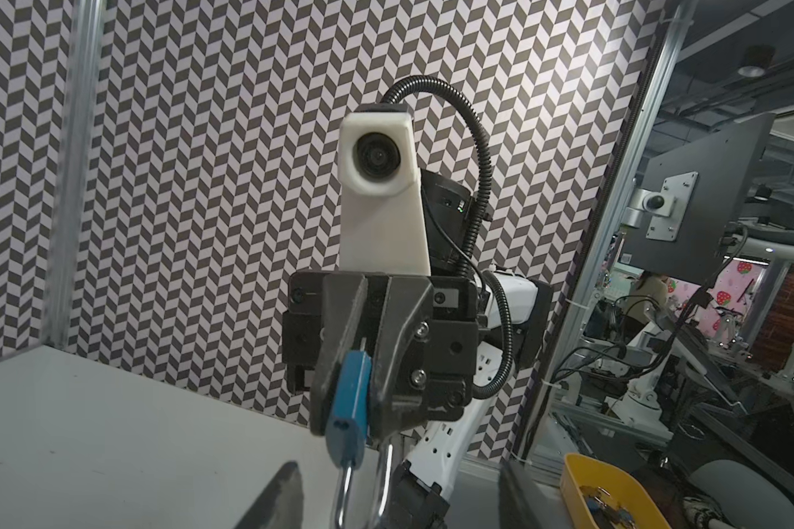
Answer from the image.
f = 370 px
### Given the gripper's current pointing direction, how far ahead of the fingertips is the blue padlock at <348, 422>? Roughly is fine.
0.02m more.

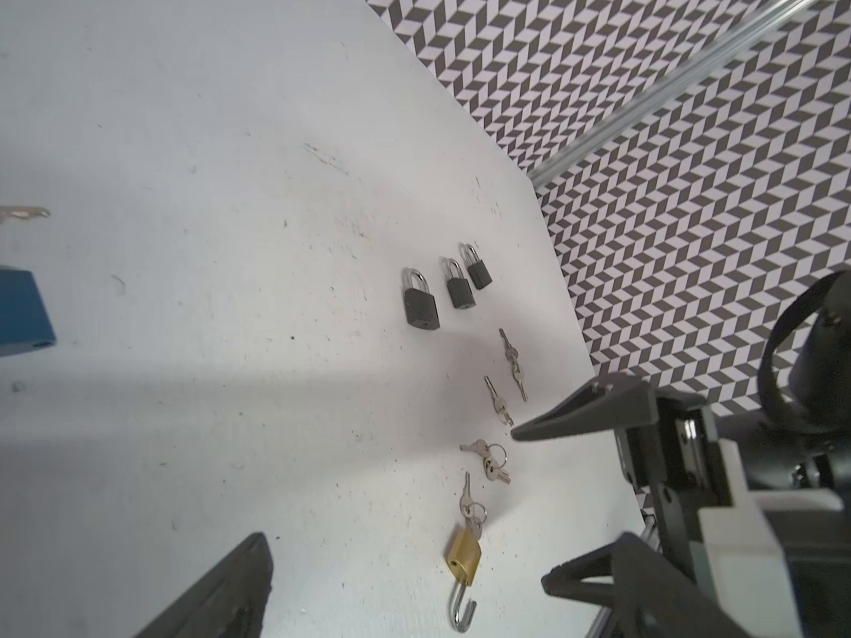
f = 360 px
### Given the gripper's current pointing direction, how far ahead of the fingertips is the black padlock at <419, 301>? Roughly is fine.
0.23m more.

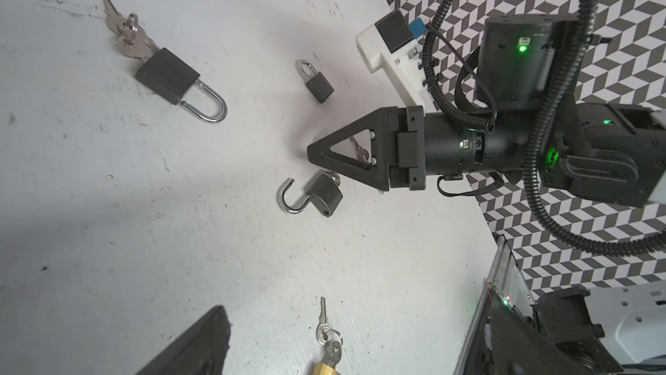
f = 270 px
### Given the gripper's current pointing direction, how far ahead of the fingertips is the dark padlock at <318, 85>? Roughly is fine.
0.27m more.

